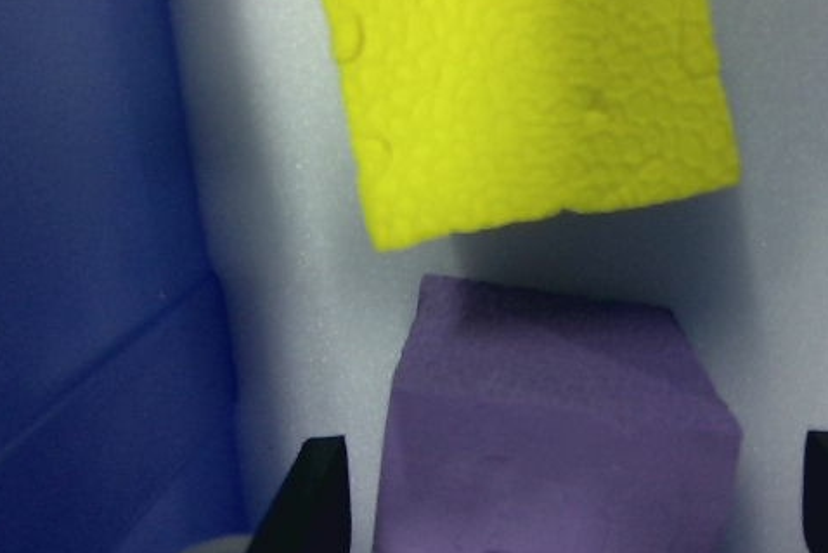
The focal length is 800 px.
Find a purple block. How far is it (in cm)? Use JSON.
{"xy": [555, 437], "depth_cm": 13.6}
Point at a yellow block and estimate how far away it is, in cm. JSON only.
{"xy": [530, 92], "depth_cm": 12.1}
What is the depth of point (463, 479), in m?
0.137
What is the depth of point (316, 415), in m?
0.193
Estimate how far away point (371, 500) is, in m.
0.197
